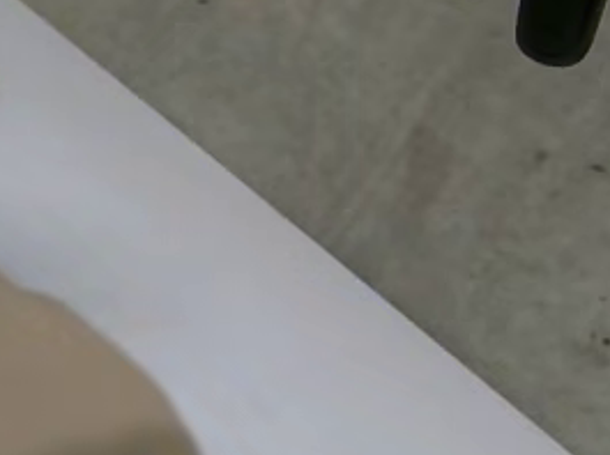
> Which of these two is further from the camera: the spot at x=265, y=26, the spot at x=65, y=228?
The spot at x=265, y=26.
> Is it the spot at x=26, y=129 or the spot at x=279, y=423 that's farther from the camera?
The spot at x=26, y=129.
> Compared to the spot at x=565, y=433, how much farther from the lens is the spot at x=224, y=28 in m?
0.128 m.
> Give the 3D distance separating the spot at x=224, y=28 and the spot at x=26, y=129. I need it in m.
0.230 m.
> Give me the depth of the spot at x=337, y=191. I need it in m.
0.717 m.
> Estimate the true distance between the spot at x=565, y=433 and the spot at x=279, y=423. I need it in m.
0.281 m.
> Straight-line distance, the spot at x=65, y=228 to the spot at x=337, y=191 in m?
0.271 m.
